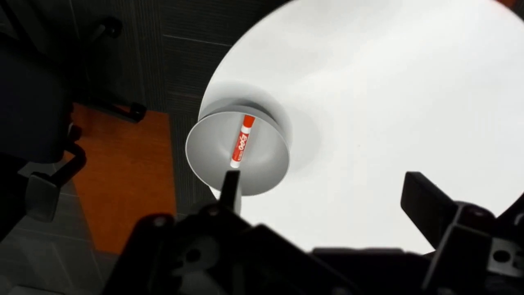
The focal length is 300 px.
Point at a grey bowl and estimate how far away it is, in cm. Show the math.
Position in the image: (213, 134)
Edge pixels: (187, 137), (289, 161)
Size in pixels = √((289 − 187)² + (161 − 137)²) = 105 px
Real size ≈ 17.0 cm
Distance from the camera = focal length × real size / size in pixels = 300 × 17.0 / 105 = 48.6 cm
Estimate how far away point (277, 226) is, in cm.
67.4
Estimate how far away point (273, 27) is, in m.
0.418
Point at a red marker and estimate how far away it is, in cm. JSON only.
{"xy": [240, 140], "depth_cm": 52.0}
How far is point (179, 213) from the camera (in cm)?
173.2
